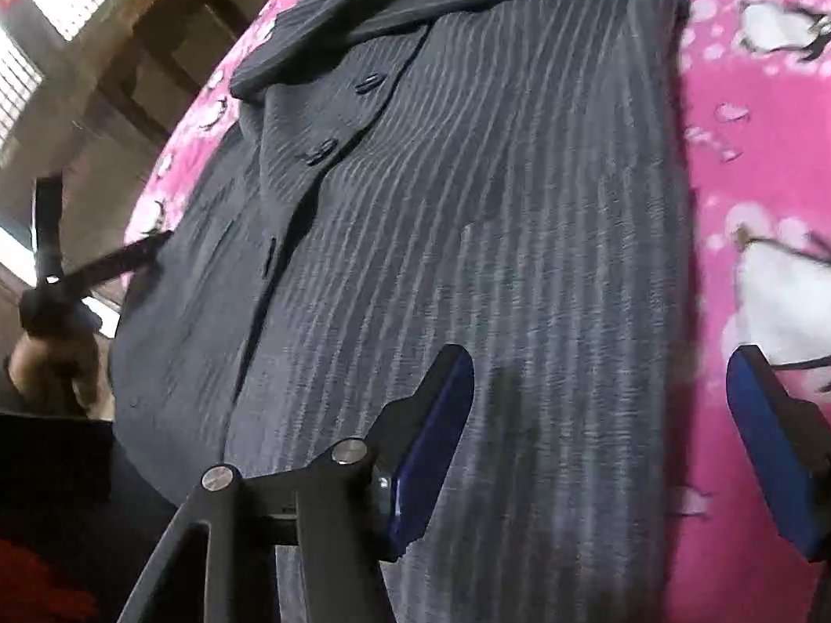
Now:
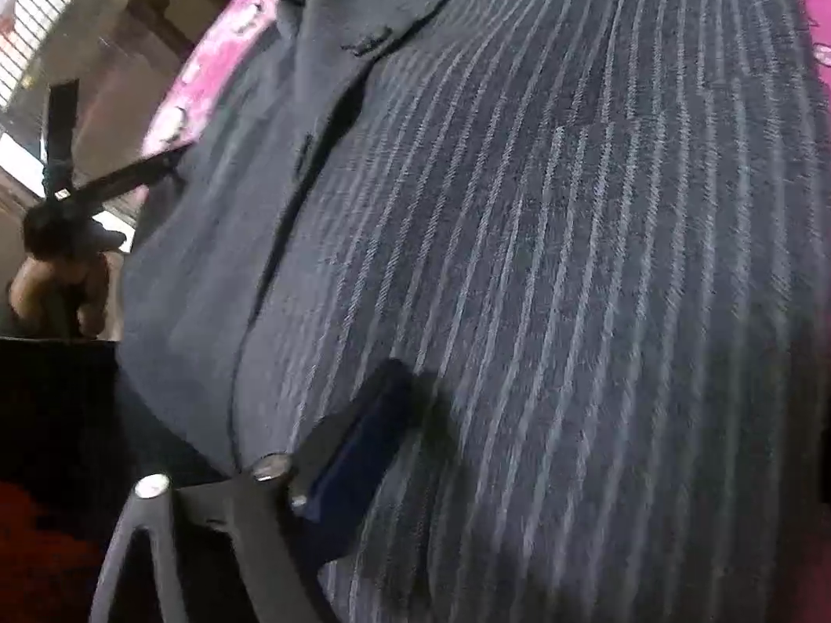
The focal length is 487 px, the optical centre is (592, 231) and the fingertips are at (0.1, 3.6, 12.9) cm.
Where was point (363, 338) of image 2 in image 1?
[318, 403]
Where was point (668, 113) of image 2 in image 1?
[553, 207]
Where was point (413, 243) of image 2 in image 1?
[356, 326]
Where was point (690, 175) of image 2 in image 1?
[565, 260]
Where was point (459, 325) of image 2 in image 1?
[393, 389]
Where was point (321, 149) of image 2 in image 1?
[284, 250]
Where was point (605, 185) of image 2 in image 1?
[503, 272]
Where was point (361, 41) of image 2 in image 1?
[312, 151]
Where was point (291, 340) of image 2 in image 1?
[267, 410]
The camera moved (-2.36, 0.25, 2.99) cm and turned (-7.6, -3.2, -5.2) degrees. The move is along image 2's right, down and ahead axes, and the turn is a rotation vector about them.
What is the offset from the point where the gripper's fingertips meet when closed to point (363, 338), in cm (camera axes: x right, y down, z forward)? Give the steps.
In image 1: (318, 403)
Lens distortion: too large to triangulate
Depth: about 11.8 cm
Right of the camera: about -6.2 cm
Down from the camera: about 2.9 cm
Offset = (right, down, depth) - fingertips = (-6.2, 2.9, 11.8) - (0.1, 3.6, 12.9) = (-6.3, -0.7, -1.1) cm
Would closing now pinch that exact spot? no
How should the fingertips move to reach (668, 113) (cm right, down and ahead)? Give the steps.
In image 1: (553, 207)
Lens distortion: small
With the camera's turn undone = (553, 207) rotated by (7.6, 3.2, 5.2) degrees = (585, 139)
Shift in x = 585 - 668 = -83 px
Pixels from centre = 585 - 592 = -7 px
Depth = (focal length * move right - pixels from centre * move ahead) / shift = (487 * (-2.36) - (-7) * 2.99) / (-83) = (-1149.32 - (-20.93)) / (-83) = -1128.39 / (-83) = 13.6 cm
Right of the camera = (x - centre x) * depth / focal length = (668 - 592) * 13.6 / 487 = 2.1 cm
Down from the camera = (y - centre y) * depth / focal length = (113 - 231) * 13.6 / 487 = -3.3 cm
Offset = (right, down, depth) - fingertips = (2.1, -3.3, 13.6) - (0.1, 3.6, 12.9) = (2.0, -6.9, 0.7) cm
Would closing now pinch that exact spot? no
